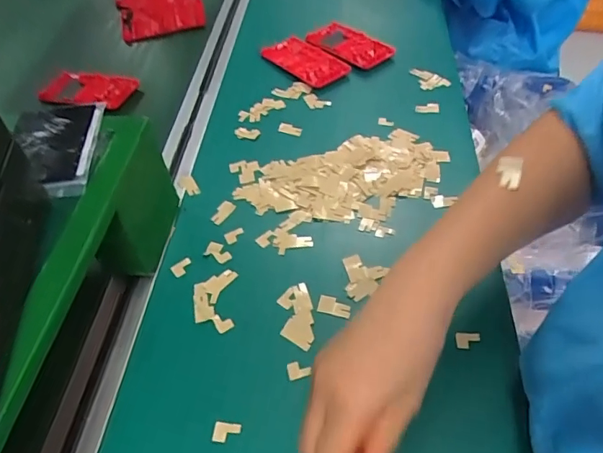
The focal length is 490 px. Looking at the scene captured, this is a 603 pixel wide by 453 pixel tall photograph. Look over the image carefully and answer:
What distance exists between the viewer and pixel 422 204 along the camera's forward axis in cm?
47.1

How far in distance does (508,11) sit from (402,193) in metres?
0.545

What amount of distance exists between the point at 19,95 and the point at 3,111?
0.135 ft

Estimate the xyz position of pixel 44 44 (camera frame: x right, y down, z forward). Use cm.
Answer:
(-51.0, -36.2, 98.2)

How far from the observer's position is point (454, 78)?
0.857 m

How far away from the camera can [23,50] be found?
0.929 meters

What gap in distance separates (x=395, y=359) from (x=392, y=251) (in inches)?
7.02

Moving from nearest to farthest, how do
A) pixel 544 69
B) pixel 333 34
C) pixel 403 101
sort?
pixel 403 101
pixel 333 34
pixel 544 69

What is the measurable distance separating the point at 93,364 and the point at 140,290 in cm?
6.9

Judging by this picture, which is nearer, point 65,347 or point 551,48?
point 65,347

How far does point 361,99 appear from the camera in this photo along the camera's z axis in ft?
1.964

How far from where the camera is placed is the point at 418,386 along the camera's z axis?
0.911 feet

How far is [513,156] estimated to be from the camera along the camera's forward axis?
1.093 ft

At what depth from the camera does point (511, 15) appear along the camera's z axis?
2.717 ft

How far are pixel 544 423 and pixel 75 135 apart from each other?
15.41 inches

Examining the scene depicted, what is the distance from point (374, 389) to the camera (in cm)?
27.0

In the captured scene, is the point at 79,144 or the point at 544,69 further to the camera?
the point at 544,69

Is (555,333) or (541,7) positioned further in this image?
(541,7)

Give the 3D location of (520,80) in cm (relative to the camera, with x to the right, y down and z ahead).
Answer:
(38.8, -25.9, 84.2)

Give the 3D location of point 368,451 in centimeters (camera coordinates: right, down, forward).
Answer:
(3.8, 12.6, 27.5)

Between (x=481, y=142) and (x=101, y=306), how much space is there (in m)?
0.690

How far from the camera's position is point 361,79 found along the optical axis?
61.6 cm

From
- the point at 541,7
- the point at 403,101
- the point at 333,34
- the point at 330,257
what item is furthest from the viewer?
the point at 541,7
